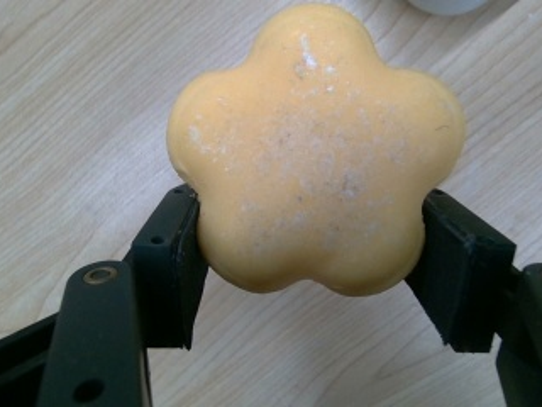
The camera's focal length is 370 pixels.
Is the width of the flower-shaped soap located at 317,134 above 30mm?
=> yes
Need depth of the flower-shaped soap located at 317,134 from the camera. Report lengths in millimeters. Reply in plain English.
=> Looks like 76mm.
